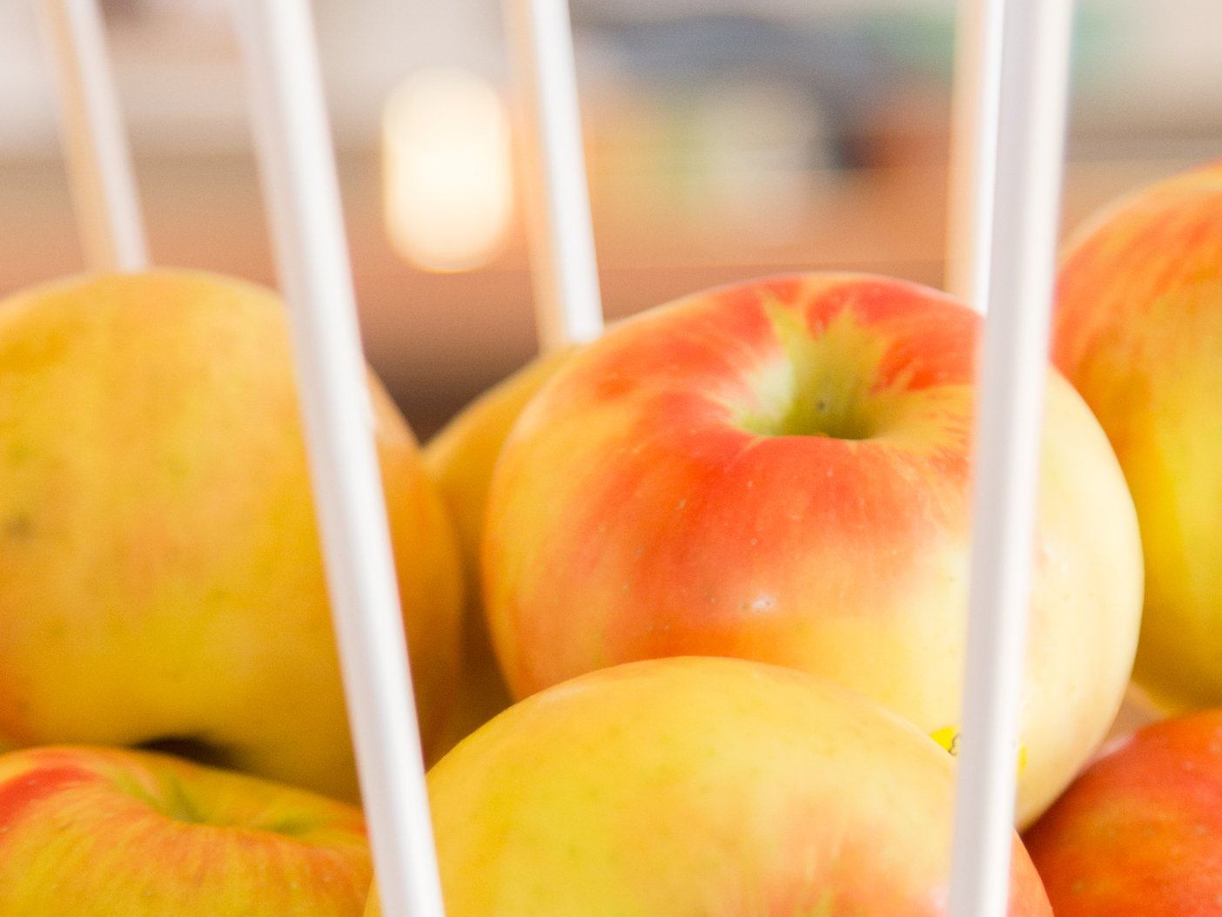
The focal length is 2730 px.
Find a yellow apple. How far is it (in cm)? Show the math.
Pixel: (804, 510)
Endpoints: (505, 452), (1136, 575)
Size in the image = sqrt((1136 - 505)^2 + (575 - 452)^2) = 643 px
Real size: about 7.6 cm
Distance from the camera = focal length * real size / size in the image = 2730 * 7.6 / 643 = 32.3 cm
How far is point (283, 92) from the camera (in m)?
0.234
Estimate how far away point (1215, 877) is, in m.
0.318
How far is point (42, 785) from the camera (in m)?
0.306
